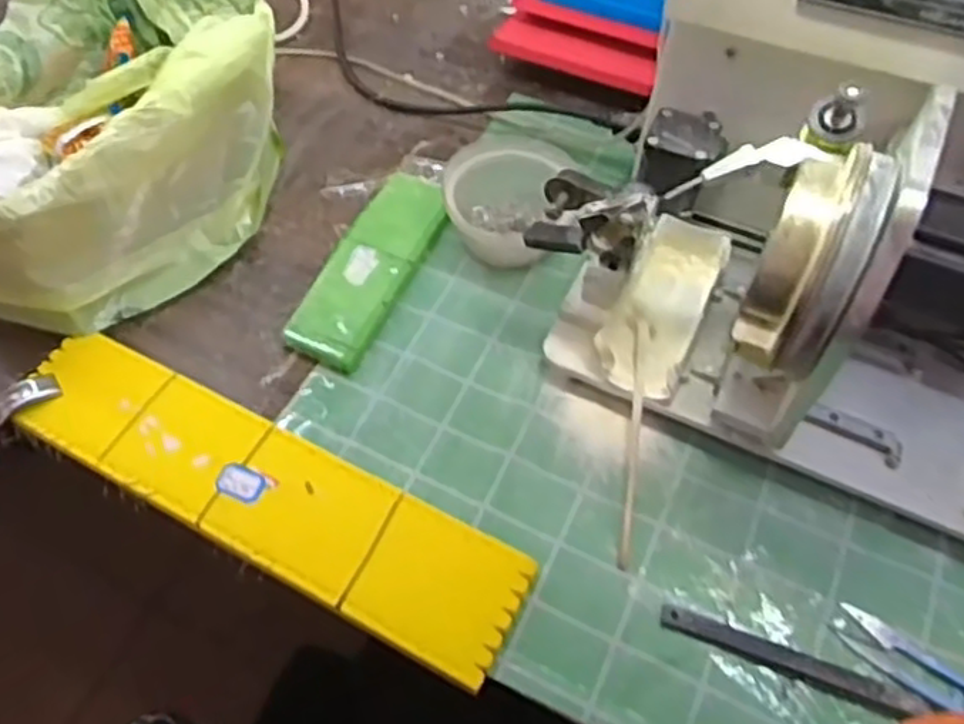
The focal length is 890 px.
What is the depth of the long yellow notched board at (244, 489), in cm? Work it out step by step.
Endpoints: (40, 368), (510, 631)
Real size ≈ 33.3 cm
Apparent size = √((510 − 40)² + (631 − 368)²) = 539 px
Depth = focal length × real size ÷ apparent size = 890 × 33.3 ÷ 539 = 55.0 cm
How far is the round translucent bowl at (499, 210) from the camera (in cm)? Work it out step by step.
Endpoints: (446, 164), (574, 163)
Real size ≈ 9.5 cm
Apparent size = √((574 − 446)² + (164 − 163)²) = 128 px
Depth = focal length × real size ÷ apparent size = 890 × 9.5 ÷ 128 = 66.1 cm
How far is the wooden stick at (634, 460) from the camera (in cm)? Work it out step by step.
Endpoints: (641, 320), (623, 570)
Real size ≈ 15.4 cm
Apparent size = √((641 − 623)² + (570 − 320)²) = 251 px
Depth = focal length × real size ÷ apparent size = 890 × 15.4 ÷ 251 = 54.6 cm
